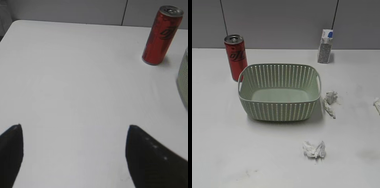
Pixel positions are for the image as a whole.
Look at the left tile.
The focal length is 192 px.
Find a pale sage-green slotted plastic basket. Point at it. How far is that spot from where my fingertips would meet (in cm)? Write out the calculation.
Where the fingertips would meet: pixel (74, 140), depth ≈ 12.0 cm
Pale sage-green slotted plastic basket: pixel (187, 78), depth ≈ 41.5 cm
Forward = object depth − fingertip depth = 41.5 − 12.0 = 29.5 cm
Right of the fingertips ≈ 24.8 cm
Down from the fingertips ≈ -5.4 cm
Straight-line distance = √(forward² + right² + down²) = √(29.5² + 24.8² + (-5.4)²) = 38.9 cm
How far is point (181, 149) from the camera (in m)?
0.37
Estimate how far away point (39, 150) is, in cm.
36.3
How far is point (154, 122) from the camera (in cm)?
40.8
